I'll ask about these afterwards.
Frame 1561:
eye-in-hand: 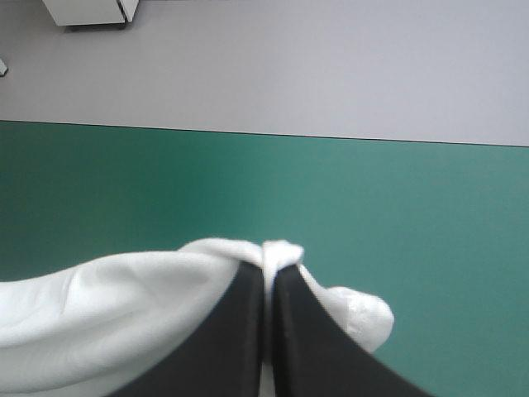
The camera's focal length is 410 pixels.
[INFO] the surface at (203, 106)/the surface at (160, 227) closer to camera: The surface at (160, 227)
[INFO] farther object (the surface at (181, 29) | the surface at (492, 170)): The surface at (181, 29)
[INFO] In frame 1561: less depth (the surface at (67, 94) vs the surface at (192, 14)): The surface at (67, 94)
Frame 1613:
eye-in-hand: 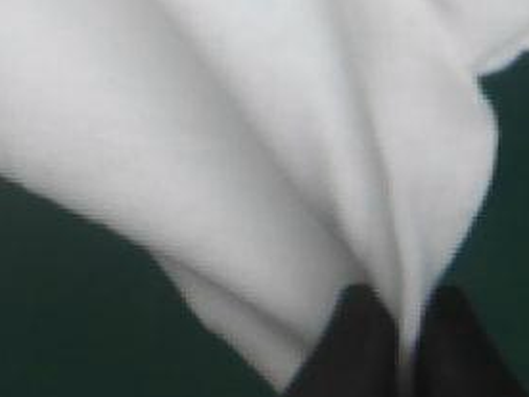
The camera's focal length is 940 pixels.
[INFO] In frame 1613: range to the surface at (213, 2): 0.4 feet
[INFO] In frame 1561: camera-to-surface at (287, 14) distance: 7.6 feet
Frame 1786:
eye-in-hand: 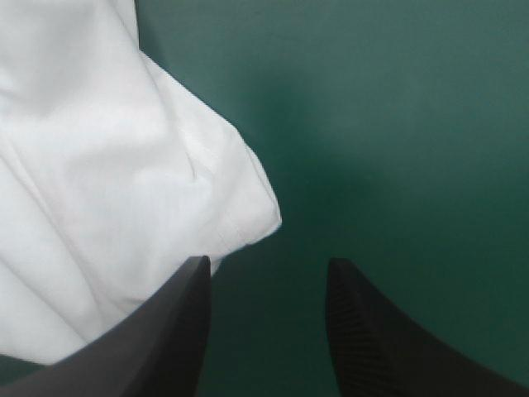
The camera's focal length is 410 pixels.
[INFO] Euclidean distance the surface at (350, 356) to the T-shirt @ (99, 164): 0.4 feet
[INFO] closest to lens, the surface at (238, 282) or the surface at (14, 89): The surface at (14, 89)
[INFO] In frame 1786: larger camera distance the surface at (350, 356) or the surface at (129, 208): The surface at (129, 208)
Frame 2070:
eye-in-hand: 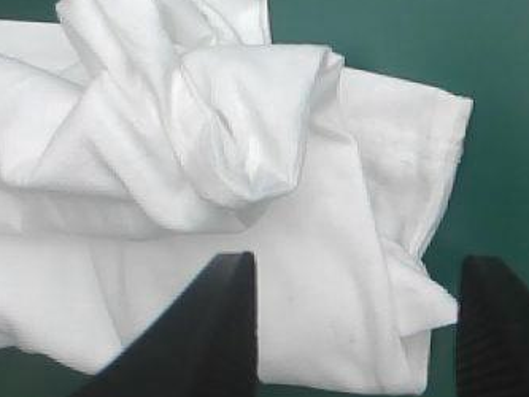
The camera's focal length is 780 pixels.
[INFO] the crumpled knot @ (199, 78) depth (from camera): 0.8 feet
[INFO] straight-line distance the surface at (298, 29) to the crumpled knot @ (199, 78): 0.2 feet
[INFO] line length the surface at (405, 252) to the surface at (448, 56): 0.2 feet
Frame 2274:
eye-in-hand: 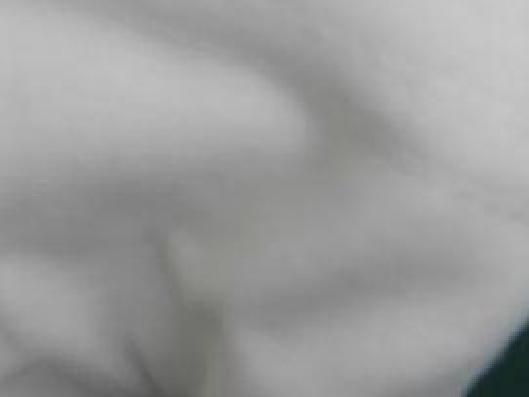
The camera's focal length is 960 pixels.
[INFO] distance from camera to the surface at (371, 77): 0.3 feet
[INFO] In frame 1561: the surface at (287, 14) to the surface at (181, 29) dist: 2.0 feet
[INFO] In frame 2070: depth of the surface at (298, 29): 0.9 feet
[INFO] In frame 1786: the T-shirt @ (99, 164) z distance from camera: 0.5 feet
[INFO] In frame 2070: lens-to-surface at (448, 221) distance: 0.9 feet
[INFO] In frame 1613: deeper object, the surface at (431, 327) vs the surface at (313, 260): The surface at (313, 260)
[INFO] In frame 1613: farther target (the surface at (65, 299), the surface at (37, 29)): The surface at (65, 299)
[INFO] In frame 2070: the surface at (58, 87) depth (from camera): 0.9 feet
